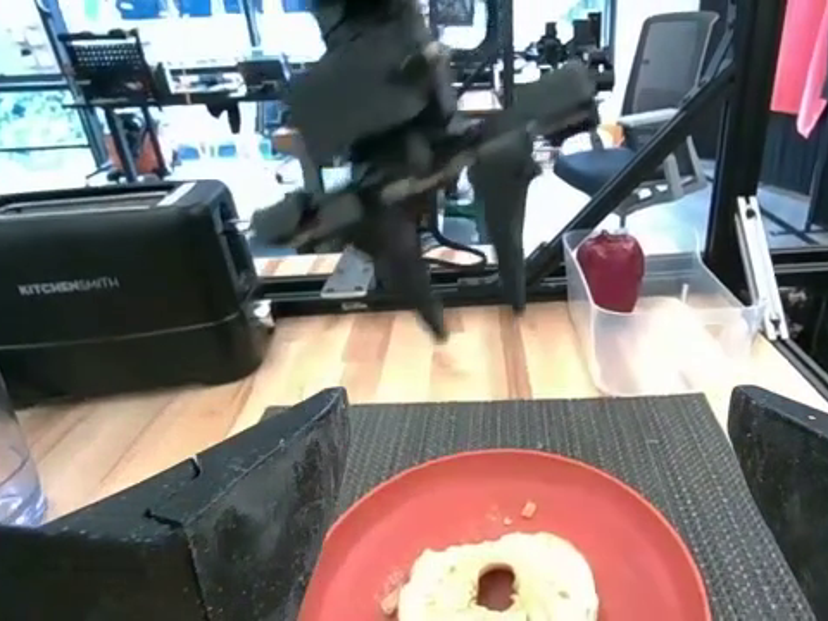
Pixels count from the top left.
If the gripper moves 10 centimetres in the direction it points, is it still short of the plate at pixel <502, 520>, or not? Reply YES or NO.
YES
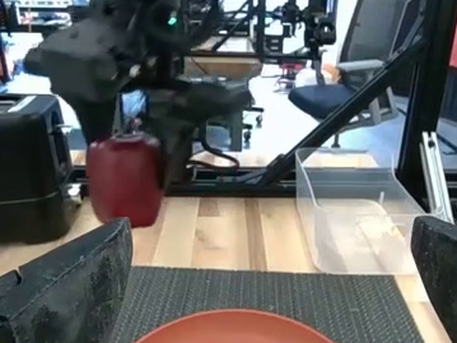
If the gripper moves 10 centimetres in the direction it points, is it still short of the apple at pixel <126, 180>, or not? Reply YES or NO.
YES
